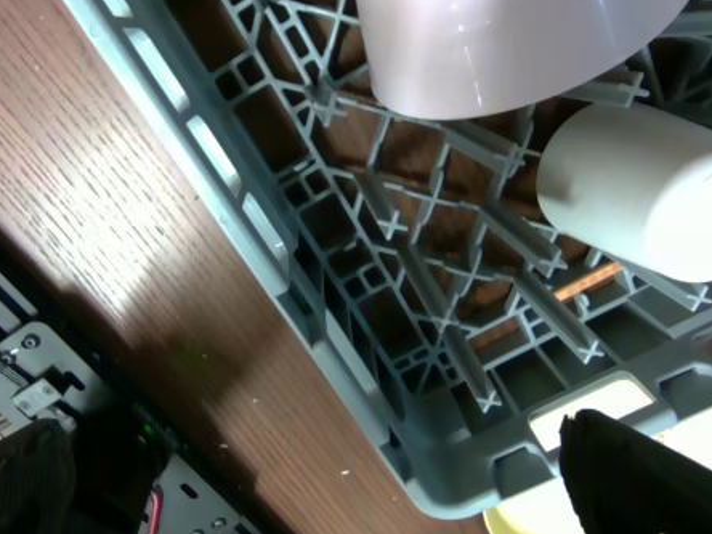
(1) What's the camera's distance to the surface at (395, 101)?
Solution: It's roughly 19.6 cm from the lens.
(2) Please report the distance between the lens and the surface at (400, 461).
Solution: Maybe 26.8 cm.
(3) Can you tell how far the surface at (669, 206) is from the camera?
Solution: About 21.4 cm.
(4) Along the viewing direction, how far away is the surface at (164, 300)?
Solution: Estimated at 32.0 cm.
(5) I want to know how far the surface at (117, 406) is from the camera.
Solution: Close to 31.3 cm.
